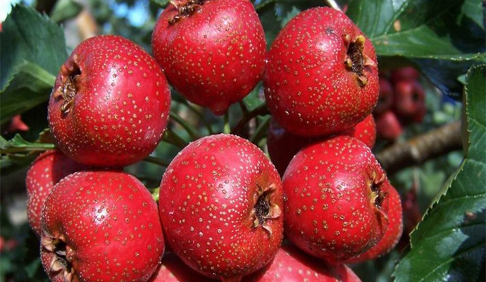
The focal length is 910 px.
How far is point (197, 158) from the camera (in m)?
0.16
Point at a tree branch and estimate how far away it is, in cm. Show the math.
Pixel: (421, 148)
Edges: (381, 163), (460, 132)
Apparent size = √((460 − 381)² + (163 − 132)²) = 85 px
Physical size ≈ 2.5 cm
Depth = focal length × physical size ÷ apparent size = 910 × 2.5 ÷ 85 = 26.8 cm
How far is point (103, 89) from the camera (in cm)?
15.7
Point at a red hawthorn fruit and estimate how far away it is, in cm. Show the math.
Pixel: (108, 103)
Edges: (97, 165), (120, 37)
Apparent size = √((120 − 97)² + (165 − 37)²) = 130 px
Physical size ≈ 2.3 cm
Depth = focal length × physical size ÷ apparent size = 910 × 2.3 ÷ 130 = 16.1 cm
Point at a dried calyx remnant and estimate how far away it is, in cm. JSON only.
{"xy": [357, 58], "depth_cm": 16.5}
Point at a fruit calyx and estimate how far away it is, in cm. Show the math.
Pixel: (67, 86)
Edges: (63, 113), (75, 58)
Apparent size = √((75 − 63)² + (113 − 58)²) = 56 px
Physical size ≈ 1.0 cm
Depth = focal length × physical size ÷ apparent size = 910 × 1.0 ÷ 56 = 16.2 cm
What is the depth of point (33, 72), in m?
0.19
